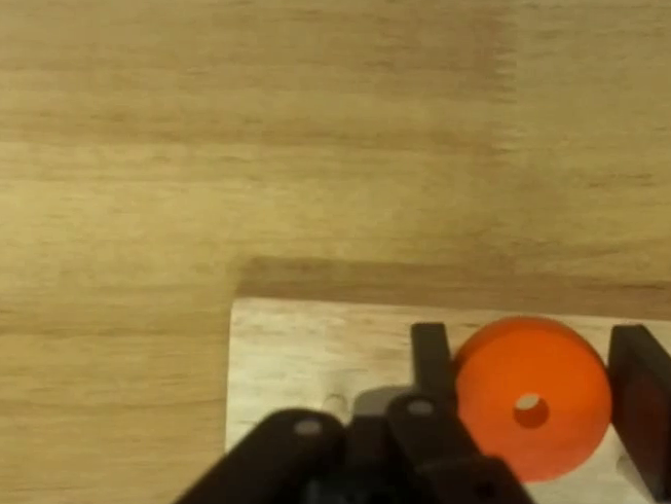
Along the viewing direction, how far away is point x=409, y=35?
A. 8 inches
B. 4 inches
A.
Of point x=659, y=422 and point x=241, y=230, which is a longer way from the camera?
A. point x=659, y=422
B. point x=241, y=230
B.
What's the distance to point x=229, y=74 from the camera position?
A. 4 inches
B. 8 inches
B.
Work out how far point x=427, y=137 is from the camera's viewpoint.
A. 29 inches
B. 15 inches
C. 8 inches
C.
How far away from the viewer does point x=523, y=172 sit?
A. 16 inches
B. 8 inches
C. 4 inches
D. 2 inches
B.
